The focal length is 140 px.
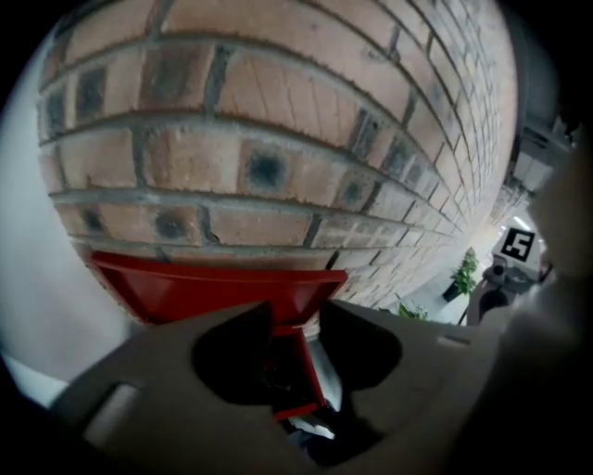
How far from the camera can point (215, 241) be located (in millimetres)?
141

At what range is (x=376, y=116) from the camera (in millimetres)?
102

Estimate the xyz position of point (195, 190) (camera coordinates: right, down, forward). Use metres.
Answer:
(-0.086, -0.038, 0.102)

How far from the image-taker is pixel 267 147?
10.0 centimetres

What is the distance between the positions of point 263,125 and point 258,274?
150 mm

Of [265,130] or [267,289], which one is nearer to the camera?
[265,130]

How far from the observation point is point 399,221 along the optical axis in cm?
22.9

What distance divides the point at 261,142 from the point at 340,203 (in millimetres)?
108

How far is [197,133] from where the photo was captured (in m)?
0.076

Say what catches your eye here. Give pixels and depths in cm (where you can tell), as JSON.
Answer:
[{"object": "raised lid", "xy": [214, 284], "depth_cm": 14.8}, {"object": "potted plant", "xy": [461, 276]}]

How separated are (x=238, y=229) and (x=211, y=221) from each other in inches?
1.12

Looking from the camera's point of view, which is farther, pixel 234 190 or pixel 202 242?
pixel 202 242

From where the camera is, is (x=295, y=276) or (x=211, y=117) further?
(x=295, y=276)

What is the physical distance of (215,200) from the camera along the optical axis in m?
0.114

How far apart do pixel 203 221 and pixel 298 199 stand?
0.320ft

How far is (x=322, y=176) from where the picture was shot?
0.131 meters

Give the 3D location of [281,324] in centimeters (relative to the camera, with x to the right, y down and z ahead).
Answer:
(-3.4, 20.4, 28.6)

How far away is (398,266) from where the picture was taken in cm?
40.1
